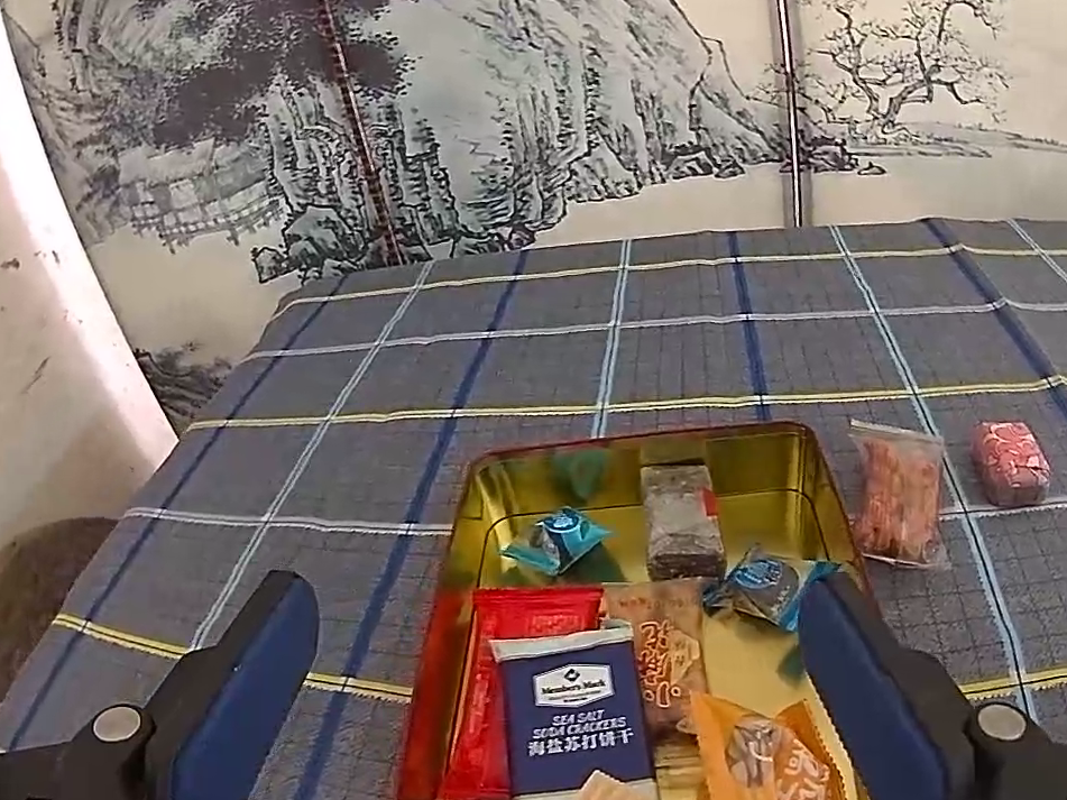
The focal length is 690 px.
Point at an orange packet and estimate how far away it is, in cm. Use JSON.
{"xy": [762, 789], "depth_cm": 19.7}
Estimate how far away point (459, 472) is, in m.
0.426
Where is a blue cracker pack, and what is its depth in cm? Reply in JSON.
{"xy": [580, 754], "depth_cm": 23.1}
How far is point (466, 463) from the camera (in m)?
0.435
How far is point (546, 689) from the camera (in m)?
0.252
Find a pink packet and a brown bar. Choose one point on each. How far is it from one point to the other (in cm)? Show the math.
Pink packet: at (1018, 462), depth ≈ 30.9 cm
Brown bar: at (681, 530), depth ≈ 31.8 cm
Offset across the image ≈ 18.9 cm
Depth offset = 31.8 - 30.9 = 0.9 cm
Straight-line distance = sqrt(offset across the image^2 + depth offset^2) = sqrt(18.9^2 + 0.9^2) = 18.9 cm
